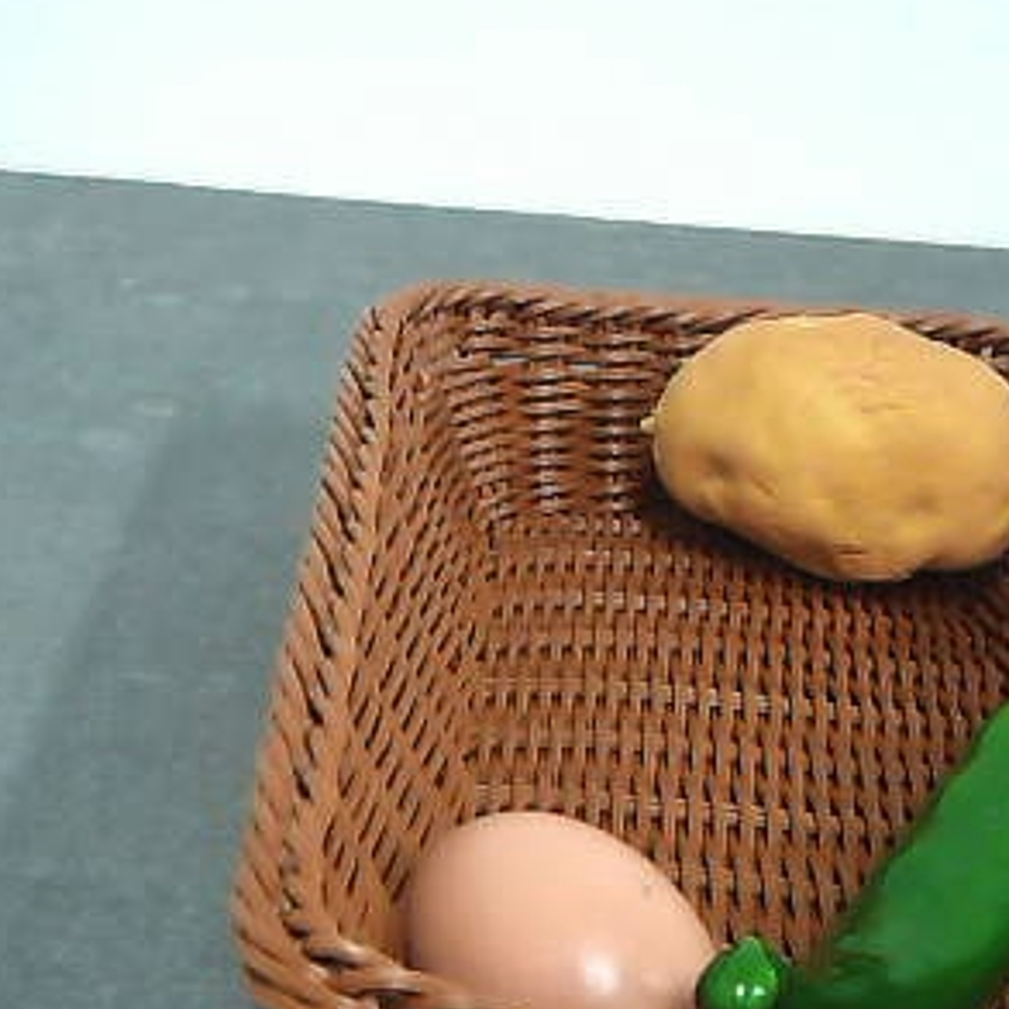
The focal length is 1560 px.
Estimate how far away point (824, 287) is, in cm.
64.9
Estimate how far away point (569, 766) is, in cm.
33.8
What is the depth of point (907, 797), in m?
0.335
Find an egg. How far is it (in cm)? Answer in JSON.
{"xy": [538, 914], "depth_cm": 24.2}
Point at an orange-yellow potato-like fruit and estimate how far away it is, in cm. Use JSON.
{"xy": [852, 442], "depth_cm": 36.9}
